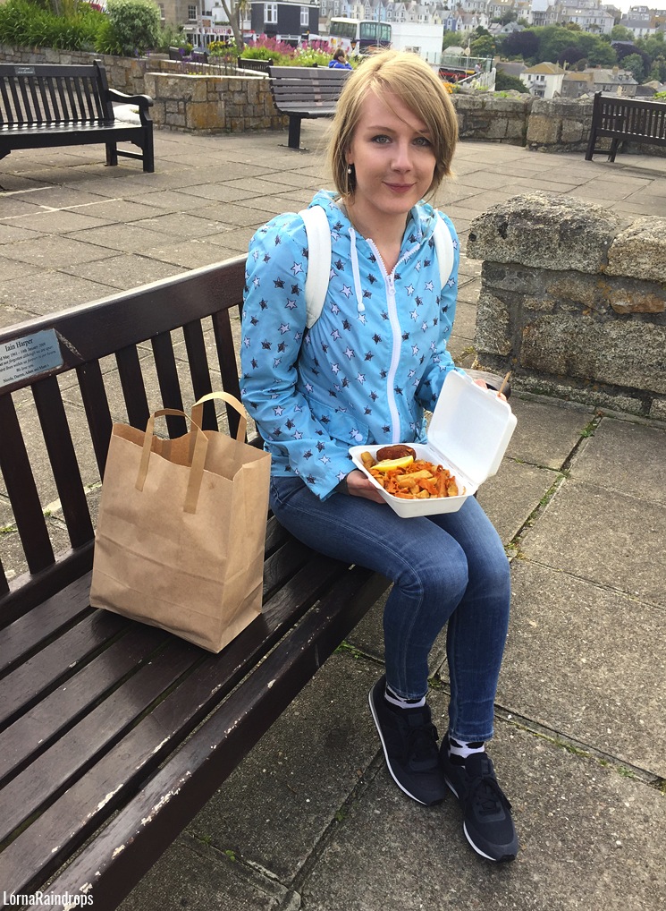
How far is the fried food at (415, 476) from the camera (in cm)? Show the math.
Edges: (360, 453), (458, 493)
Real size ≈ 24.9 cm
Size in pixels = √((458 − 360)² + (493 − 453)²) = 106 px
Focal length ≈ 790 px
Depth = focal length × real size / size in pixels = 790 × 24.9 / 106 = 185.6 cm
